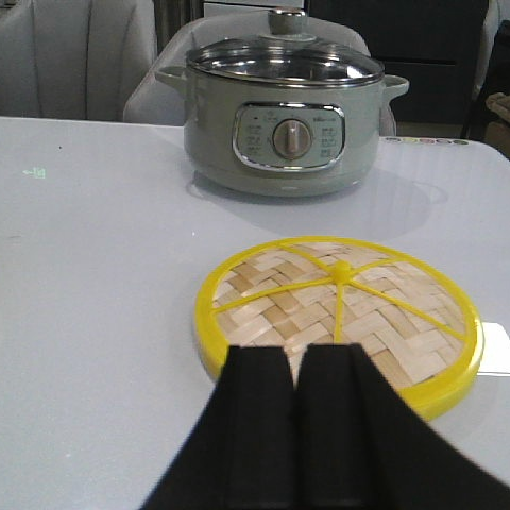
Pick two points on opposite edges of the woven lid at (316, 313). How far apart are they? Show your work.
True size ≈ 21.3 cm
Edges: (199, 290), (482, 347)
Size in the image = √((482 − 199)² + (347 − 290)²) = 289 px
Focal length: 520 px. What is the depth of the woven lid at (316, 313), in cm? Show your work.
Depth = focal length × true size / size in the image = 520 × 21.3 / 289 = 38.3 cm
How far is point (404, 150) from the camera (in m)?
0.818
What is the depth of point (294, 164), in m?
0.558
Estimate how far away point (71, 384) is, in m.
0.339
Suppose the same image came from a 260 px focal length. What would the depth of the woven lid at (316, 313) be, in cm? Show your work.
Depth = focal length × true size / size in the image = 260 × 21.3 / 289 = 19.2 cm
